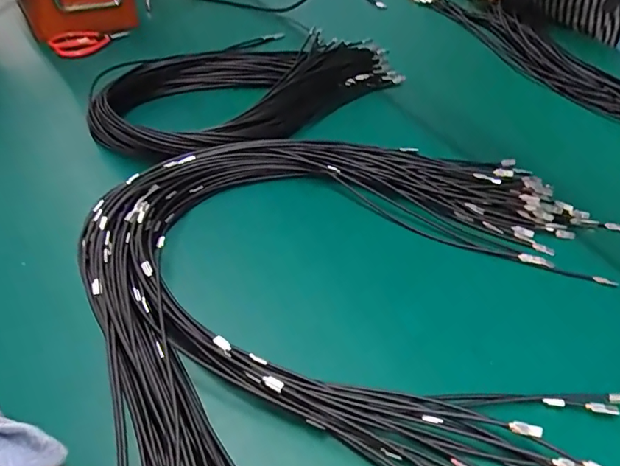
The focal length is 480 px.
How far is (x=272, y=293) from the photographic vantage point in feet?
1.78

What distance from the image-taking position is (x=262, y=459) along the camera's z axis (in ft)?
1.16

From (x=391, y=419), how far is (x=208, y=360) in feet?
0.50

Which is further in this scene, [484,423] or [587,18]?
[587,18]

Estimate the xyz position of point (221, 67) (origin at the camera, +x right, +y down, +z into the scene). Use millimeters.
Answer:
(-137, -255, 735)

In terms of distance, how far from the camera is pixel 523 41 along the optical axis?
90.3 cm

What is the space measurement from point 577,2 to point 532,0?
9.2 cm

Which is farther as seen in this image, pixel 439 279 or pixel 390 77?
pixel 390 77

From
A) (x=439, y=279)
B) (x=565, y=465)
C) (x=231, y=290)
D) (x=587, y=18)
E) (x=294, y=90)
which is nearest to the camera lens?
(x=565, y=465)

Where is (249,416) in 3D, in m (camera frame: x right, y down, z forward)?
(-0.047, 0.143, 0.370)

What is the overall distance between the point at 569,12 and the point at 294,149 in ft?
2.57

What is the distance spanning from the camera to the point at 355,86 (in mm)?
747

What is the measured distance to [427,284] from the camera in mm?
616

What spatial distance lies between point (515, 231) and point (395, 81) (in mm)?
357

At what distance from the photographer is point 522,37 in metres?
0.91

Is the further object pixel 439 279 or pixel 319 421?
pixel 439 279

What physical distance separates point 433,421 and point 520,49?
777mm

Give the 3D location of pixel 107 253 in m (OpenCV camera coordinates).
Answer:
(-0.196, 0.020, 0.459)

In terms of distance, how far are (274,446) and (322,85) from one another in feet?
1.71

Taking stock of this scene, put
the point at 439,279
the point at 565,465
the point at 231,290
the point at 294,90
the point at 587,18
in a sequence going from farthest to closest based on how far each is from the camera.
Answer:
the point at 587,18, the point at 294,90, the point at 439,279, the point at 231,290, the point at 565,465

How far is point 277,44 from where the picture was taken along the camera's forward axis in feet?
2.91

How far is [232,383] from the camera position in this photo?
1.253ft

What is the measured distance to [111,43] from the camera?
82.5 cm
